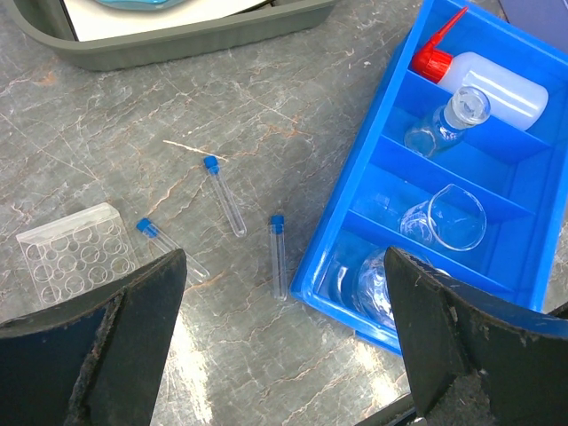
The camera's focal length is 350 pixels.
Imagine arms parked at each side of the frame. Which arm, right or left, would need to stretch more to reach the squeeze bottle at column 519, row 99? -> left
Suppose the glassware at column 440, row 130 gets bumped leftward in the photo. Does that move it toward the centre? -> yes
